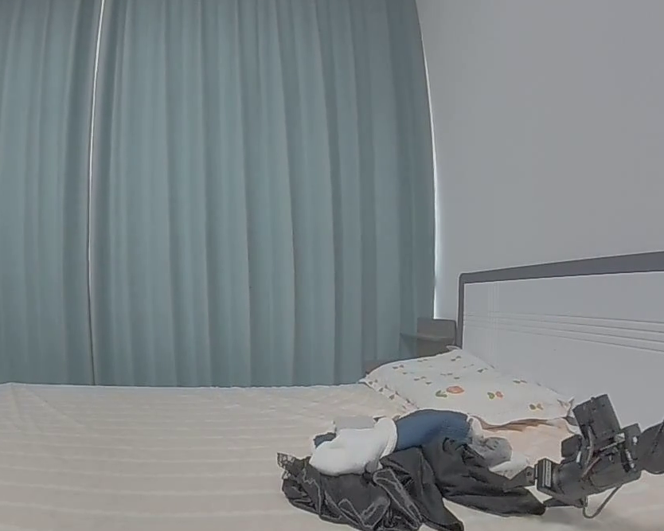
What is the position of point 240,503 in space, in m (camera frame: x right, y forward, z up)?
(-0.140, 0.598, -0.392)

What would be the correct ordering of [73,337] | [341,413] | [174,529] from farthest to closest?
[73,337] → [341,413] → [174,529]

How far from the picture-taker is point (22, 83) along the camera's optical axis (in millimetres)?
1784

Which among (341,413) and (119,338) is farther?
(119,338)

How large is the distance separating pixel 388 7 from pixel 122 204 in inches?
70.13

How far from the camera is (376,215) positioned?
2.10 metres

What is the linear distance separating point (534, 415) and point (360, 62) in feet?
6.07

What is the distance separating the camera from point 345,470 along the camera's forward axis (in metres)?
0.65

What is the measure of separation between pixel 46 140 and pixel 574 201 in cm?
225.0

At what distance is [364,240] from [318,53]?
99.4cm

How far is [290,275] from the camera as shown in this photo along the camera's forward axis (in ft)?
6.47

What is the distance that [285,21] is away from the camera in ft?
6.85

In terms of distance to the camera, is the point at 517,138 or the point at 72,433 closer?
the point at 72,433

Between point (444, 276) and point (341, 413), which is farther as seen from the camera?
point (444, 276)

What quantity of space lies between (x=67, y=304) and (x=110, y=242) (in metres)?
0.38

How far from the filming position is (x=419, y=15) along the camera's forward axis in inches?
87.56

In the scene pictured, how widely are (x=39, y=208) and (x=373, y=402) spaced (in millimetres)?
1810

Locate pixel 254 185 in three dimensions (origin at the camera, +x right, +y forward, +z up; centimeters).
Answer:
(-36.0, 197.6, 38.7)

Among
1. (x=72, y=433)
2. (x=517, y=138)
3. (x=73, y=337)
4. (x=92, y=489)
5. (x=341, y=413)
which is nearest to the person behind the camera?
(x=92, y=489)

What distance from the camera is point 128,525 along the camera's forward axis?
0.48 m

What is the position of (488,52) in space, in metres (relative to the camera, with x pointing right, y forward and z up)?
(0.636, 1.591, 0.848)

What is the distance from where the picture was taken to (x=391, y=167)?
7.003 feet

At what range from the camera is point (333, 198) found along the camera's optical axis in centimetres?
205.3
